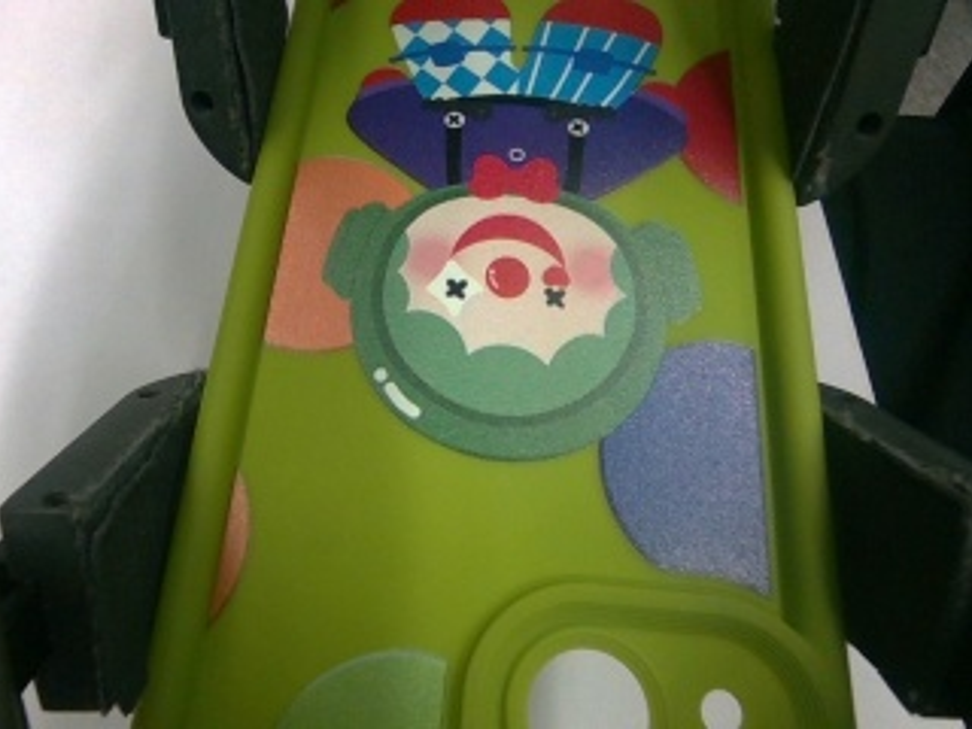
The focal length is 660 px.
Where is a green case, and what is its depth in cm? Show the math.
Position in the image: (502, 539)
Endpoints: (214, 364), (812, 364)
Apparent span = 812 - 214 = 598 px
Actual span ~ 6.9 cm
Depth = focal length * actual span / apparent span = 660 * 6.9 / 598 = 7.6 cm
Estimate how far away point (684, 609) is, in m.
0.066
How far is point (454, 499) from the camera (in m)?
0.073
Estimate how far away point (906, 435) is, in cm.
6.9
